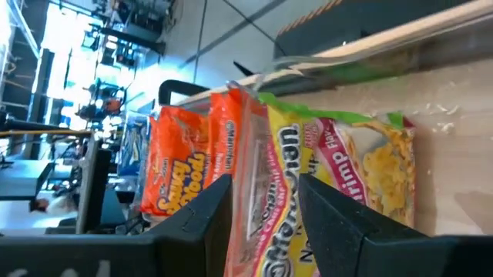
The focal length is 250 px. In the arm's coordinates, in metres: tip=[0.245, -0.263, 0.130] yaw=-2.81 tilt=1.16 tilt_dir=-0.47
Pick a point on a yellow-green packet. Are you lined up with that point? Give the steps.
Yellow-green packet: at (338, 177)
Going straight down, the gripper lands at: (419, 202)
Error right in the image ≈ -0.008 m
Error up in the image ≈ 0.010 m
Image right, in the arm's axes = (cos(yaw), sin(yaw)) = (cos(-2.81), sin(-2.81)) = (-0.946, -0.326)
Image up, in the arm's axes = (-sin(yaw), cos(yaw)) = (0.326, -0.946)
Move = error right · image right + error up · image up = -0.008 · (-0.946, -0.326) + 0.010 · (0.326, -0.946) = (0.011, -0.007) m
New position = tip + move = (0.245, -0.263) + (0.011, -0.007) = (0.256, -0.270) m
Length of the move = √(0.011² + (-0.007)²) = 0.013 m
Lined up (within 0.02 m)? 0.013 < 0.02, so yes
